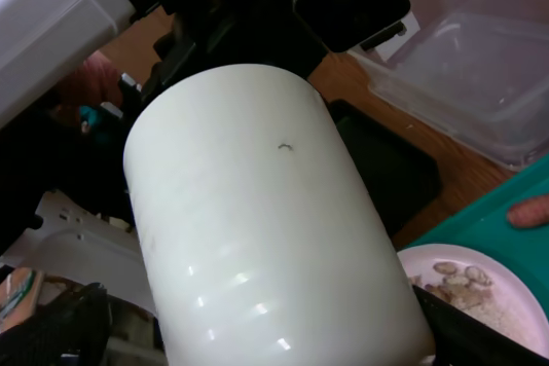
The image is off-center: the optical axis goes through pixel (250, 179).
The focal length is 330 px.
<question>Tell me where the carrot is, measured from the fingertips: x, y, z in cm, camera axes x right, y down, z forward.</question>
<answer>(28.6, -0.5, 22.8)</answer>
